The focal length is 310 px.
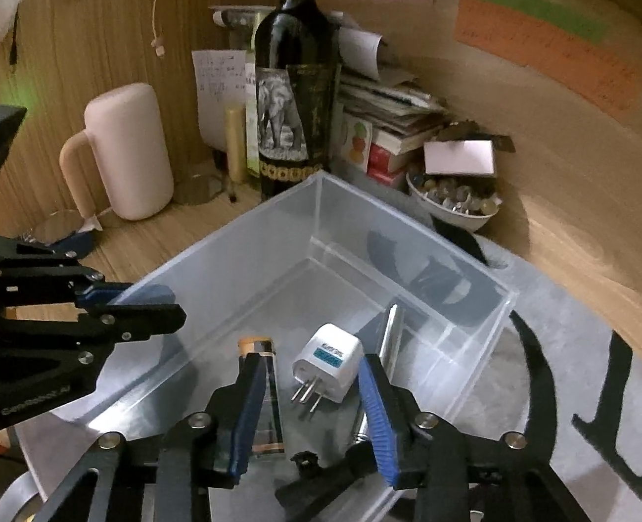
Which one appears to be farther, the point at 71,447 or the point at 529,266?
the point at 529,266

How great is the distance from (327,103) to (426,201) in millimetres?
132

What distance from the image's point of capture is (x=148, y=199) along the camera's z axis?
11.92 inches

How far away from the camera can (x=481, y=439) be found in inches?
2.64

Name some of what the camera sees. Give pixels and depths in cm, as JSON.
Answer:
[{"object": "black clip", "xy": [318, 491], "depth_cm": 13.0}]

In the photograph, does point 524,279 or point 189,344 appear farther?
point 524,279

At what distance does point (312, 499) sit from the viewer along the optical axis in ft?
0.439

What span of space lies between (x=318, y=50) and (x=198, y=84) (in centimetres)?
20.9

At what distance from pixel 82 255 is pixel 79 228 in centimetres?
3.0

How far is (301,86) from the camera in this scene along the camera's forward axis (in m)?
0.222

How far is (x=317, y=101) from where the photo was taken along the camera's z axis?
0.778 ft

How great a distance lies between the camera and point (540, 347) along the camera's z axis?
0.214 metres

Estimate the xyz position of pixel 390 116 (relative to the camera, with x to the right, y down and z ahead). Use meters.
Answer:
(0.065, -0.136, 0.258)

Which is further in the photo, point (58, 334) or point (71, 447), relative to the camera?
point (71, 447)

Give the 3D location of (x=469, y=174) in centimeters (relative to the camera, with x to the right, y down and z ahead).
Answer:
(14.9, -9.0, 27.4)

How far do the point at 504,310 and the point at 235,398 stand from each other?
0.146 meters

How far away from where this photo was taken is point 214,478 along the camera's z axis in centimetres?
5.8

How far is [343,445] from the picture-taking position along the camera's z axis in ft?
0.525
